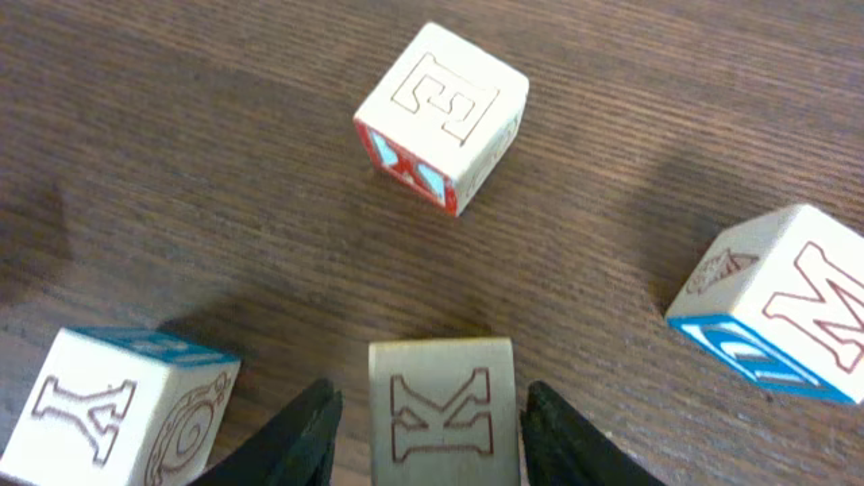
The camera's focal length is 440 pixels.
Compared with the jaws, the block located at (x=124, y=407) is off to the left.
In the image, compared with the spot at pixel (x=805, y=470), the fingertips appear higher.
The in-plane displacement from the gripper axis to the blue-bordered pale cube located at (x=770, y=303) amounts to 7 centimeters right and 2 centimeters up.
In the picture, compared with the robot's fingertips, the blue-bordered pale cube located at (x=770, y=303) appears higher.
